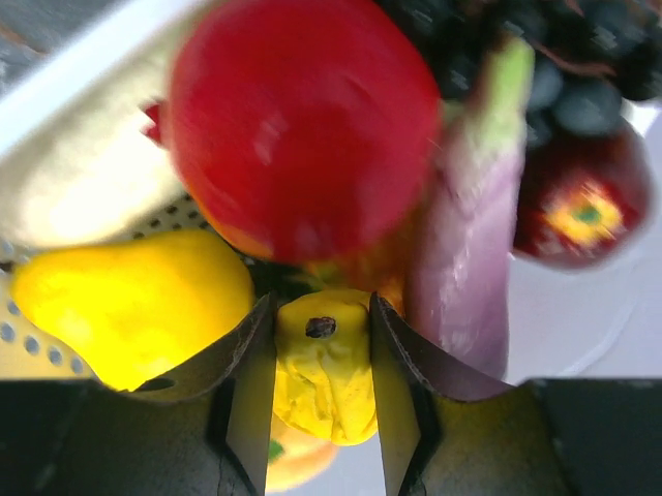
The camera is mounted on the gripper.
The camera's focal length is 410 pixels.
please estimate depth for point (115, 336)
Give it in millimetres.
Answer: 150 mm.
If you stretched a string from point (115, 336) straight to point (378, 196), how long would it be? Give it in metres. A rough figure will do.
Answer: 0.11 m.
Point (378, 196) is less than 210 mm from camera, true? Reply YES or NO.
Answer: YES.
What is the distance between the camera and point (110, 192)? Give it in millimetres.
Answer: 144 mm.
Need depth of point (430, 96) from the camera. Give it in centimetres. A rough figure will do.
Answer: 10 cm.
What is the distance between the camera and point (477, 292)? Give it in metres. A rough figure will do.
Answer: 0.15 m.
